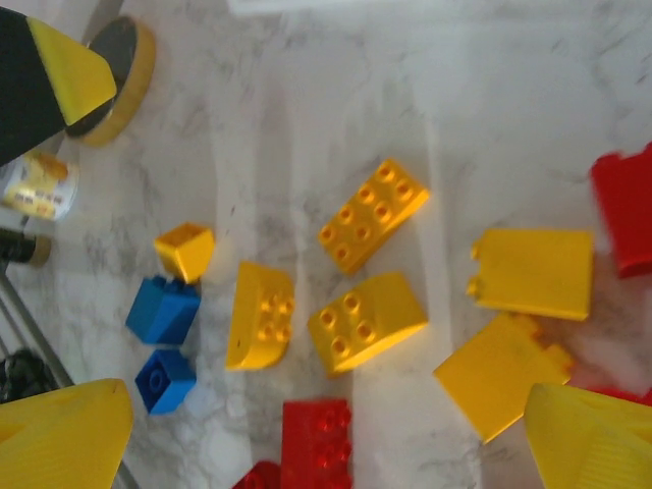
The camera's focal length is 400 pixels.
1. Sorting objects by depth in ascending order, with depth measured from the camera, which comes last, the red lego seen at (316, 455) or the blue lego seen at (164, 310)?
the blue lego
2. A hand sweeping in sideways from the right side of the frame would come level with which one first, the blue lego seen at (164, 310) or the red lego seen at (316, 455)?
the red lego
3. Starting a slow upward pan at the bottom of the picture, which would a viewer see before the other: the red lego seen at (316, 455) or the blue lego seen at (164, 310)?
the red lego
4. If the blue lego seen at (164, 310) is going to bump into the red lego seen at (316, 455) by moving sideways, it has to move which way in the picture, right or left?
right
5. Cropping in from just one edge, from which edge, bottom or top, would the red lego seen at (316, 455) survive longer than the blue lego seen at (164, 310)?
top
